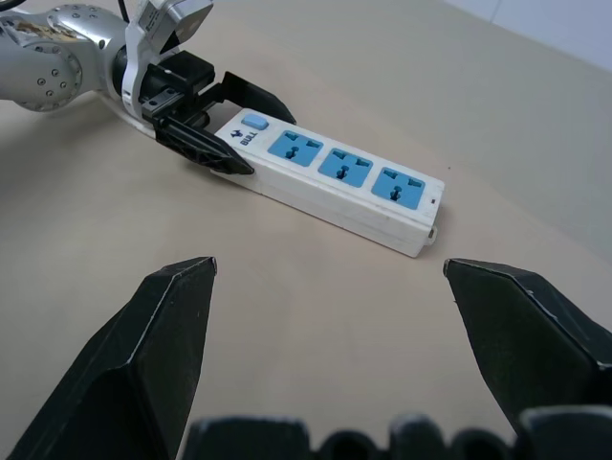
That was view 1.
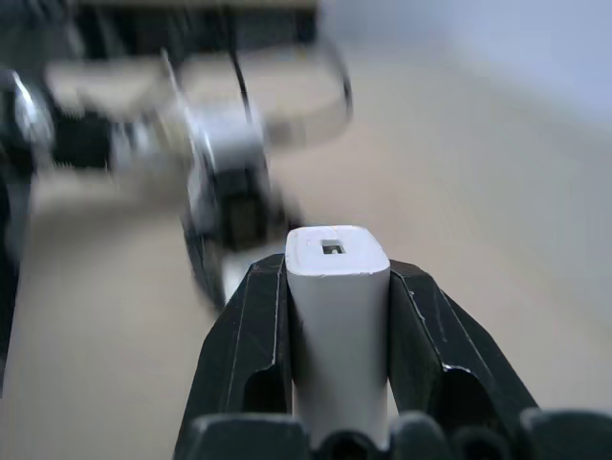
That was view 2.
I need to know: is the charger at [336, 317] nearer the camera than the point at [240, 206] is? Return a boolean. true
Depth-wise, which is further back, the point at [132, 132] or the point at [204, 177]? the point at [132, 132]
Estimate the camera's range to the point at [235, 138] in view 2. 23.8 centimetres
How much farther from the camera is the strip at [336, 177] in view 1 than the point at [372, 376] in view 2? 19.4 centimetres
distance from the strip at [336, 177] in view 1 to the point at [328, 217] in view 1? 3.1 centimetres
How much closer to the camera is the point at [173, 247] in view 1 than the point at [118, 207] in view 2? 9.4 centimetres
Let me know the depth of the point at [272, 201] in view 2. 27.3 centimetres
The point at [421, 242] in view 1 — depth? 26.3 centimetres
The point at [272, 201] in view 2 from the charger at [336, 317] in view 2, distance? 20.4 centimetres
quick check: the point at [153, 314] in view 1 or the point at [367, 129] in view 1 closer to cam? the point at [153, 314] in view 1
